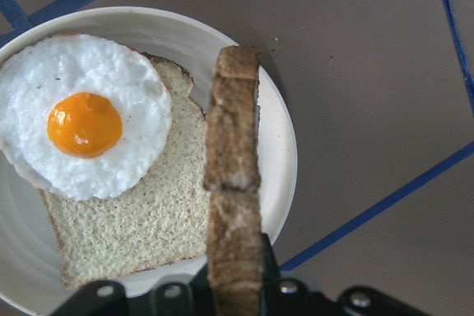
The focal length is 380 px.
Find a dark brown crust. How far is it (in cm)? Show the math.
Position in the image: (233, 160)
Opposite edges: (203, 181), (260, 180)
Apparent size = √((260 - 203)² + (181 - 180)²) = 57 px
Physical size ≈ 1.6 cm
Depth = focal length × physical size / apparent size = 380 × 1.6 / 57 = 10.7 cm
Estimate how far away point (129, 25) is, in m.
0.20
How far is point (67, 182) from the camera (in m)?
0.20
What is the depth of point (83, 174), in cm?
20.5
